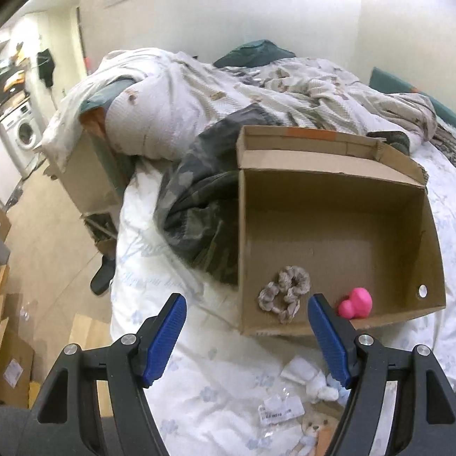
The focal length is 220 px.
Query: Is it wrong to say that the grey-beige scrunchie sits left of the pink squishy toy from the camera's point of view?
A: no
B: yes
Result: A
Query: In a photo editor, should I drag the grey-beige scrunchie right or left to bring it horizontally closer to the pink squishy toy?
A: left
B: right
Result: B
